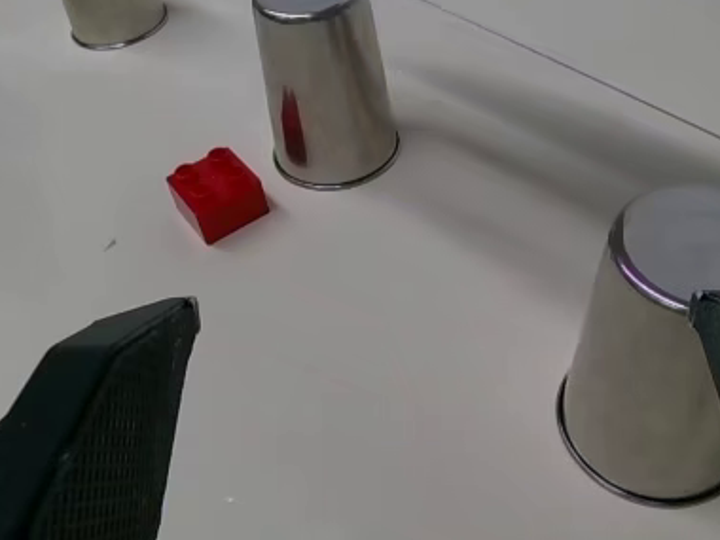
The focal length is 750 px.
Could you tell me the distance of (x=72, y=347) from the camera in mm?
78

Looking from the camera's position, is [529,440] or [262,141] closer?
[529,440]

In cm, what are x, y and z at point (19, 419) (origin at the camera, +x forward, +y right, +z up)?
(6.8, -3.0, -1.3)

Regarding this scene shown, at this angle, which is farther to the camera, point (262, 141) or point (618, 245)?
point (262, 141)

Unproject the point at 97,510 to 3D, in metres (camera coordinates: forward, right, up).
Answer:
(0.068, -0.024, -0.022)

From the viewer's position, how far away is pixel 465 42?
1.213 ft

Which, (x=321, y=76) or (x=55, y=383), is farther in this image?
(x=321, y=76)

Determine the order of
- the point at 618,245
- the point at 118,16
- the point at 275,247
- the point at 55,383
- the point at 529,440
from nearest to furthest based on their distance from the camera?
the point at 55,383, the point at 618,245, the point at 529,440, the point at 275,247, the point at 118,16

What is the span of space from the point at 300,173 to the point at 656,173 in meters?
0.14

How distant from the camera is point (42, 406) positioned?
69mm

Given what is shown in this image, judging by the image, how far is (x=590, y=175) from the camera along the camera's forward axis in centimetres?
30.0

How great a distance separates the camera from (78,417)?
0.220ft

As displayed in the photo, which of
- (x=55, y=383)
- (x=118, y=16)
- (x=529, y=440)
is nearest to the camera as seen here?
(x=55, y=383)

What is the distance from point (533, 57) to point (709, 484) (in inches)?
8.74

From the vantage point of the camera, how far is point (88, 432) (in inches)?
2.64

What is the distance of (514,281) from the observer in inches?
10.63

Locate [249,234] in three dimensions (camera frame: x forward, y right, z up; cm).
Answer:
(30.1, -4.4, 1.5)

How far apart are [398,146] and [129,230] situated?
0.12 meters

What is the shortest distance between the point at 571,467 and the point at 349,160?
150 mm

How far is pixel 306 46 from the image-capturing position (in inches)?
10.70

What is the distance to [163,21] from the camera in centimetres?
42.3

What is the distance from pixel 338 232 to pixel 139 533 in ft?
0.73

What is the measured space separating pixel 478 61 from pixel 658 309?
0.731 ft
